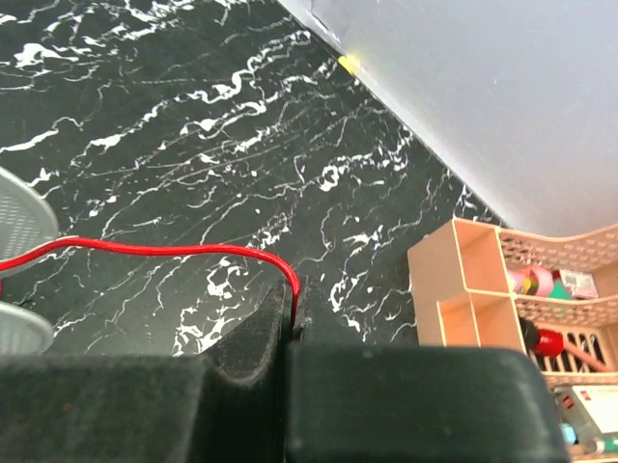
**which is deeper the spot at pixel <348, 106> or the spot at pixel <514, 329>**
the spot at pixel <348, 106>

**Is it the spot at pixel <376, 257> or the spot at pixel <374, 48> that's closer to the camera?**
the spot at pixel <376, 257>

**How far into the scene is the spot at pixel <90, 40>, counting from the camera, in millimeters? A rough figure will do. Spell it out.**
four hundred eighty millimetres

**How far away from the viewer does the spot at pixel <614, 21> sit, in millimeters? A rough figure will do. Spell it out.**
four hundred twenty-eight millimetres

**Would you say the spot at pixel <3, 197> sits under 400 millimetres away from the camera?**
yep

